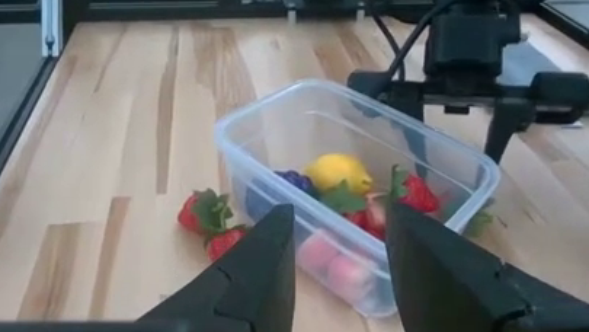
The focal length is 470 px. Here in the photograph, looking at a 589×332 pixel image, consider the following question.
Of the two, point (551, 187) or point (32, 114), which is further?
point (32, 114)

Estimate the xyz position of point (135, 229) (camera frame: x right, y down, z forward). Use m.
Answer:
(-0.122, 0.048, 0.368)

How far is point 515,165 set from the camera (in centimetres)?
45.4

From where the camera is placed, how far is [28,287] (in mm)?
321

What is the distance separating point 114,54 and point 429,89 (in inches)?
16.19

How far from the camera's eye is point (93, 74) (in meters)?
0.553

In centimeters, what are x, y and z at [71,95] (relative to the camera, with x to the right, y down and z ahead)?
(-24.4, -7.8, 51.3)

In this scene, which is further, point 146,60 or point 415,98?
point 146,60

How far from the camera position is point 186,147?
0.450 metres

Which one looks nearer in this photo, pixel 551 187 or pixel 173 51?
pixel 551 187

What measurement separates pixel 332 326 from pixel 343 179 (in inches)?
4.38

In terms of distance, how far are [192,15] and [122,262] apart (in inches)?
18.01

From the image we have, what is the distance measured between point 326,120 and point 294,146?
1.39 inches

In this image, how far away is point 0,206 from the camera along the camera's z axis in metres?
0.379

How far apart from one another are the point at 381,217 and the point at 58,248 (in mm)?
237

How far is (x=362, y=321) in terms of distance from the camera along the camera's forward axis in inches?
12.41

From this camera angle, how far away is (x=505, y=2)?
35.7 centimetres

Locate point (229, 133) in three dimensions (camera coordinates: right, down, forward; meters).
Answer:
(-0.046, -0.023, 0.333)

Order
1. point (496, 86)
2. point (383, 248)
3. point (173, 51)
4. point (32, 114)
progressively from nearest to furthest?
point (383, 248), point (496, 86), point (32, 114), point (173, 51)

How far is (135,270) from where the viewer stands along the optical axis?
0.337m

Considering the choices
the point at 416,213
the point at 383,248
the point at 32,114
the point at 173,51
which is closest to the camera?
the point at 416,213

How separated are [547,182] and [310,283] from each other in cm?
25.2

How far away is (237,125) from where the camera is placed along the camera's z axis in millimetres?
339
